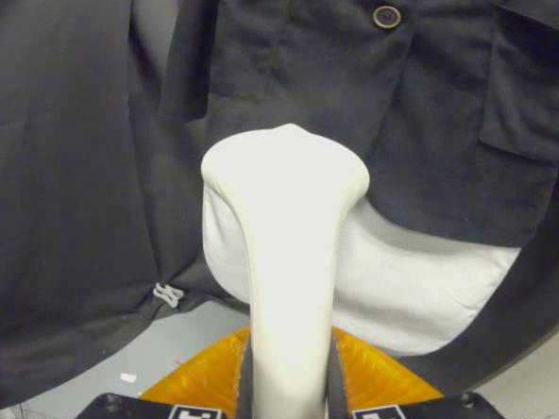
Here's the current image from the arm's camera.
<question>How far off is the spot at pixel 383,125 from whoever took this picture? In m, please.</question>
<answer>0.219 m</answer>
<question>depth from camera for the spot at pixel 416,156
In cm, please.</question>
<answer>21.7 cm</answer>
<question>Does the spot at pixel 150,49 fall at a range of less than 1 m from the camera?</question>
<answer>Yes</answer>
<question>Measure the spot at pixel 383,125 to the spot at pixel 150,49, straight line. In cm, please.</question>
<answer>73.6 cm</answer>
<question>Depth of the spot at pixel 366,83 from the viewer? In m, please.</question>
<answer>0.204 m</answer>
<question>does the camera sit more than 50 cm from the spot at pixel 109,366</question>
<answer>Yes</answer>
